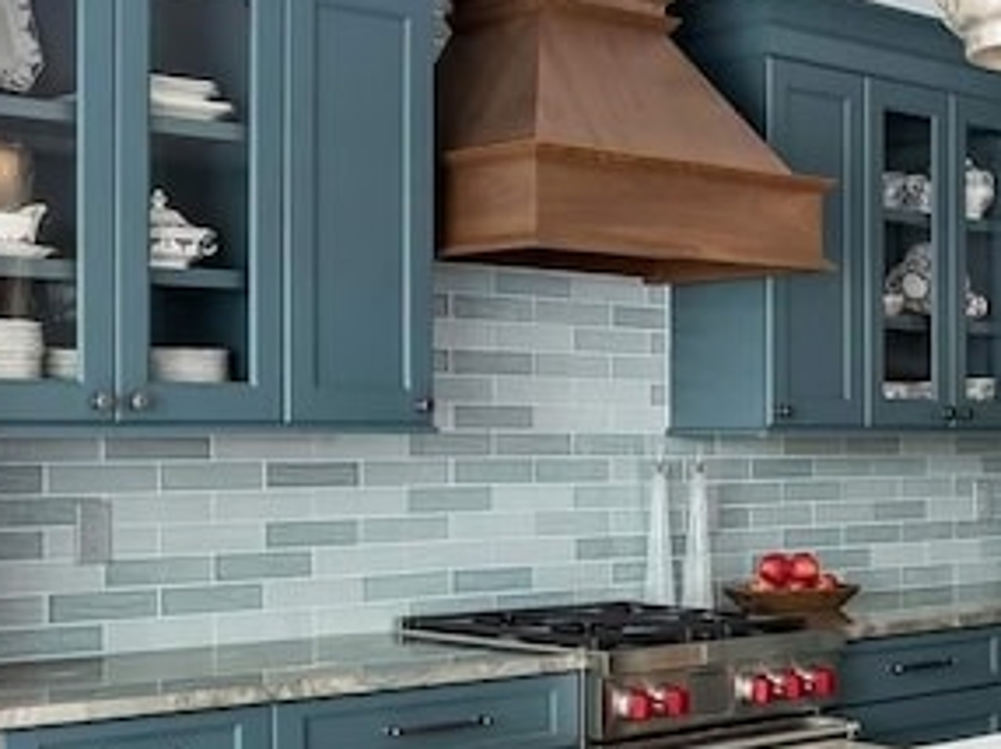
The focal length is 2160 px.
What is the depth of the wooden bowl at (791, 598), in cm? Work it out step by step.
Edge pixels: (725, 594), (858, 594)
Actual span ≈ 32.5 cm
Span in pixels = 858 - 725 = 133 px
Depth = focal length * actual span / span in pixels = 2160 * 32.5 / 133 = 527.8 cm
